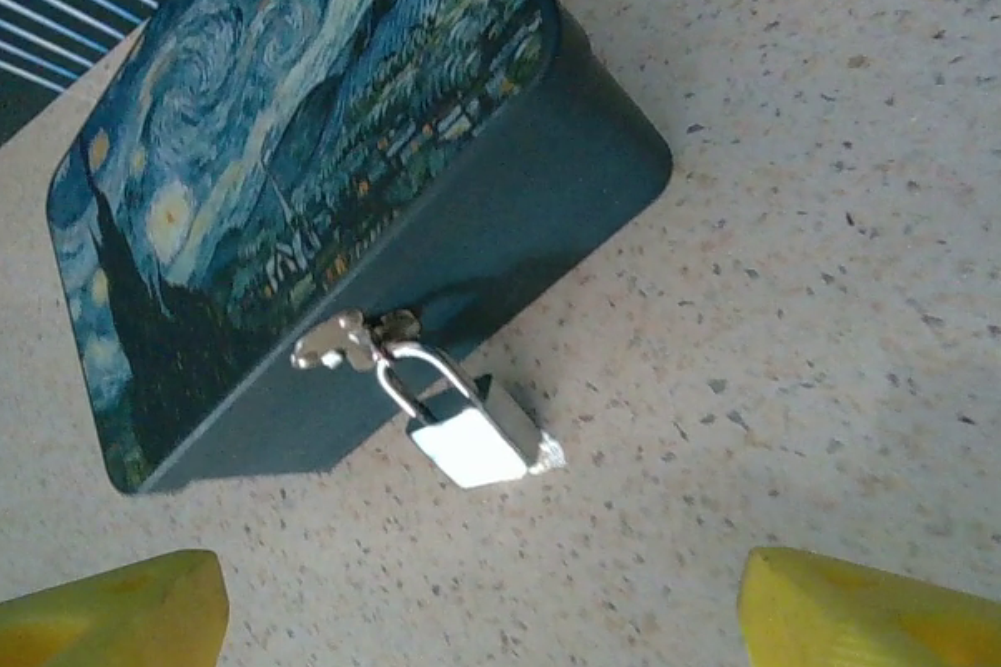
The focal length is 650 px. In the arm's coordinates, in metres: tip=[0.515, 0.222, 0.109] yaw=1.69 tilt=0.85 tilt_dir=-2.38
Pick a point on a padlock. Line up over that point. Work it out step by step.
Padlock: at (474, 433)
Where the gripper would land: (681, 529)
Offset right in the picture ≈ -0.048 m
Offset up in the picture ≈ 0.026 m
Picture right, in the arm's axes = (cos(yaw), sin(yaw)) = (cos(1.69), sin(1.69)) = (-0.119, 0.993)
Picture up, in the arm's axes = (-sin(yaw), cos(yaw)) = (-0.993, -0.119)
Move = offset right * picture right + offset up * picture up = -0.048 * (-0.119, 0.993) + 0.026 * (-0.993, -0.119) = (-0.020, -0.051) m
Goal = tip + move = (0.515, 0.222) + (-0.020, -0.051) = (0.495, 0.171) m
Length of the move = sqrt((-0.020)^2 + (-0.051)^2) = 0.055 m
Lined up before the move (within 0.02 m)? 0.055 >= 0.02, so no
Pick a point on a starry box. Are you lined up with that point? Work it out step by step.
Starry box: at (363, 122)
Where the gripper would land: (681, 529)
Offset right in the picture ≈ -0.039 m
Offset up in the picture ≈ 0.091 m
Picture right, in the arm's axes = (cos(yaw), sin(yaw)) = (cos(1.69), sin(1.69)) = (-0.119, 0.993)
Picture up, in the arm's axes = (-sin(yaw), cos(yaw)) = (-0.993, -0.119)
Move = offset right * picture right + offset up * picture up = -0.039 * (-0.119, 0.993) + 0.091 * (-0.993, -0.119) = (-0.086, -0.050) m
Goal = tip + move = (0.515, 0.222) + (-0.086, -0.050) = (0.429, 0.172) m
Length of the move = sqrt((-0.086)^2 + (-0.050)^2) = 0.099 m
Lined up (within 0.02 m)? 0.099 >= 0.02, so no
